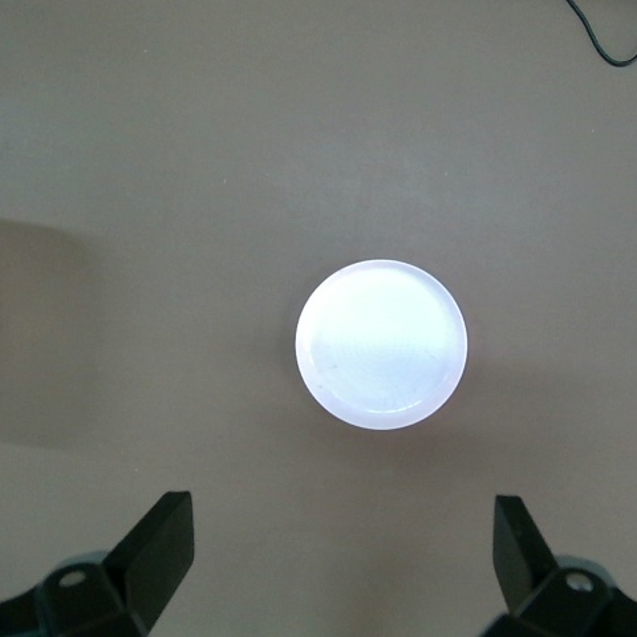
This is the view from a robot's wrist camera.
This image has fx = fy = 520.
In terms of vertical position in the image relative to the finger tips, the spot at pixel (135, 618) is further down.
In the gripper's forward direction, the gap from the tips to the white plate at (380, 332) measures 16.0 in.
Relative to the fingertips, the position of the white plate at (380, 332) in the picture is higher.
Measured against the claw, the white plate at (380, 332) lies right.
